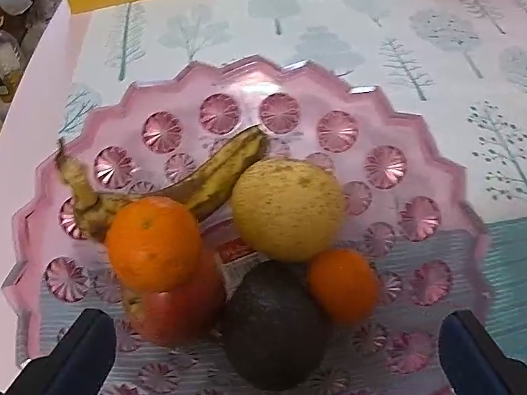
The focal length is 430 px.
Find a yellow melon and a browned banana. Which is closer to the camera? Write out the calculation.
Yellow melon: pixel (289, 209), depth ≈ 22.9 cm
Browned banana: pixel (199, 173), depth ≈ 27.4 cm
Compare the depths: 22.9 < 27.4
Closer: yellow melon
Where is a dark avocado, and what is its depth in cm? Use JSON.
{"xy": [275, 325], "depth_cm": 20.6}
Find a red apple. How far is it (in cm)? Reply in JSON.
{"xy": [178, 311], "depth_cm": 21.0}
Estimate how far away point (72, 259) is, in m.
0.243
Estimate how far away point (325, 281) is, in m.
0.225
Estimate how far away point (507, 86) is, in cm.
38.8
